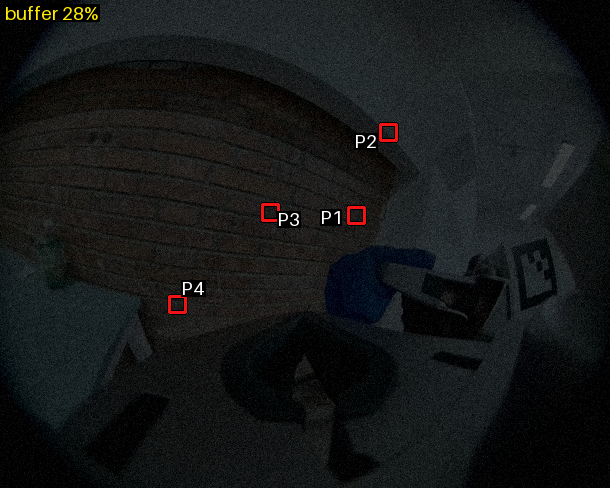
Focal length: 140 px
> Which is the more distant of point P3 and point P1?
point P1
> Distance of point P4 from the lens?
350 mm
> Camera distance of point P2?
360 mm
